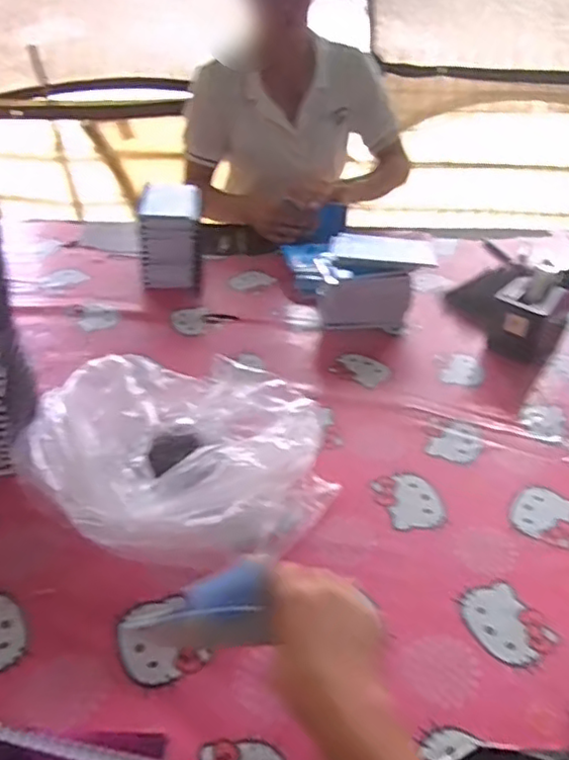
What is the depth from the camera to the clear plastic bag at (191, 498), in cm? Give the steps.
Opposite edges: (16, 470), (336, 484)
True size across the line of sight ≈ 34.5 cm
Size in pixels = √((336 - 16)² + (484 - 470)²) = 320 px
Focal length ≈ 640 px
Depth = focal length · true size / size in pixels = 640 · 34.5 / 320 = 69.0 cm
